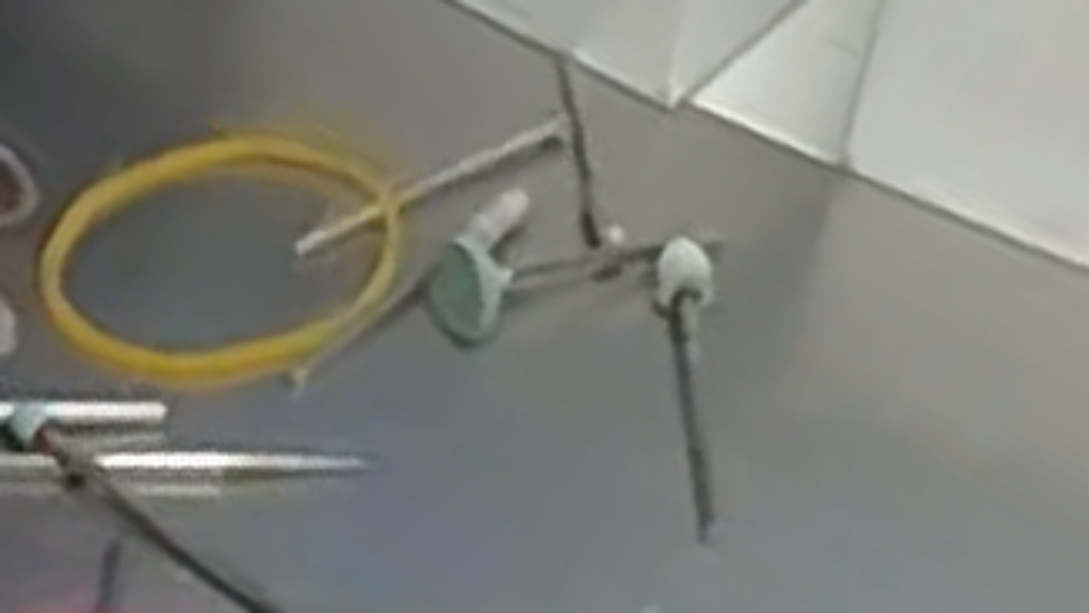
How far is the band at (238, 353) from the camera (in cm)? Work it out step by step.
Endpoints: (39, 307), (405, 218)
True span ≈ 4.5 cm
Span in the image = √((405 - 39)² + (307 - 218)²) = 377 px
Focal length ≈ 2510 px
Depth = focal length × true span / span in the image = 2510 × 4.5 / 377 = 30.0 cm
